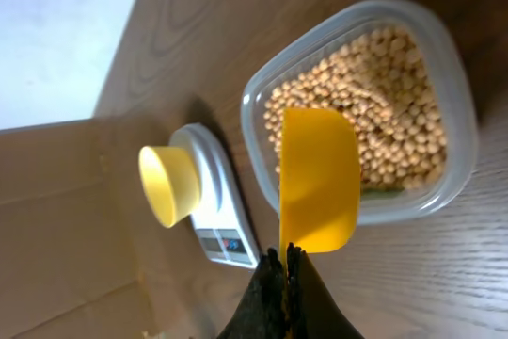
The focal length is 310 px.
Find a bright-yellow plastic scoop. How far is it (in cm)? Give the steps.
Pixel: (319, 152)
Edges: (280, 185), (359, 185)
Size in pixels = 359 − 280 = 79 px
Physical size ≈ 2.9 cm
Depth = focal length × physical size ÷ size in pixels = 310 × 2.9 ÷ 79 = 11.4 cm
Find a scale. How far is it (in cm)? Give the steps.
Pixel: (220, 225)
Edges: (183, 126), (240, 266)
Size in pixels = √((240 − 183)² + (266 − 126)²) = 151 px
Physical size ≈ 21.9 cm
Depth = focal length × physical size ÷ size in pixels = 310 × 21.9 ÷ 151 = 45.0 cm
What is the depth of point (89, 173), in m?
1.065
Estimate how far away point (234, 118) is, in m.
0.393
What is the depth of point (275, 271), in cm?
7.8
